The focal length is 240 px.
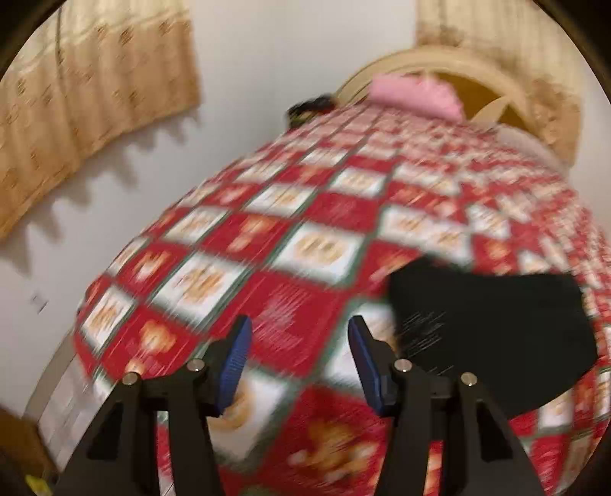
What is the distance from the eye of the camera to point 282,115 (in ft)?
5.714

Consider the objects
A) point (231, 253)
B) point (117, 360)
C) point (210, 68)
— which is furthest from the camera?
point (210, 68)

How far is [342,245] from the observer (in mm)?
276

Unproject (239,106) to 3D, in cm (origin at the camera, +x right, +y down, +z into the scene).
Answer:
(-40.2, -105.1, 131.4)

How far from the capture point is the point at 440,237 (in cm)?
28.2

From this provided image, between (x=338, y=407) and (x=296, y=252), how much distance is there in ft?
0.565

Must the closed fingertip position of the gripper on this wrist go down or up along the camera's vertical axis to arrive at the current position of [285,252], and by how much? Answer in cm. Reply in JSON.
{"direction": "up", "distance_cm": 4.4}

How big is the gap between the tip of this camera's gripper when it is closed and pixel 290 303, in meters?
0.090

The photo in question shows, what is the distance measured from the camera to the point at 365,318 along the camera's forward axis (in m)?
0.205

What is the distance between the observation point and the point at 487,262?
0.244 metres

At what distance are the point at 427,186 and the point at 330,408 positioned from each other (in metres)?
0.416

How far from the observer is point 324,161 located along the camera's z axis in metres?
0.467

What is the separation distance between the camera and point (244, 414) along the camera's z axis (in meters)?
0.148

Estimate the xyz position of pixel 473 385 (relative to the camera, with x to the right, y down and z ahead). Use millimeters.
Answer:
(64, 46, 58)

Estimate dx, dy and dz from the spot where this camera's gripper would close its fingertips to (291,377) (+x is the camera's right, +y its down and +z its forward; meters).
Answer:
(-0.005, 0.059, 0.039)

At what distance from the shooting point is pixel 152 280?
0.806 feet

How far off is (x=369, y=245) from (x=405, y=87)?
1.274 meters

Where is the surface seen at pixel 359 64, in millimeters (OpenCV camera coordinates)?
(442, -1416, 1206)

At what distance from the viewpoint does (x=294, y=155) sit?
50.1 cm

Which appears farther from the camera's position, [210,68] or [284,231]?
[210,68]

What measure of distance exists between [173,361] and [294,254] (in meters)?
0.172

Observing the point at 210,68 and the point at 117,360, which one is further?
the point at 210,68

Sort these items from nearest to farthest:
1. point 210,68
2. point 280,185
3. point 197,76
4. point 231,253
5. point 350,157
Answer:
point 231,253
point 280,185
point 350,157
point 197,76
point 210,68

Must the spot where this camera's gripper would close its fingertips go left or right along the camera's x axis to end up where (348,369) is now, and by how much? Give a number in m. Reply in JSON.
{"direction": "right", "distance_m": 0.041}

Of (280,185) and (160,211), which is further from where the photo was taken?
(160,211)

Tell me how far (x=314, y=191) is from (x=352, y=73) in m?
1.597

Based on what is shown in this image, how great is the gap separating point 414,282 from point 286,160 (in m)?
0.402
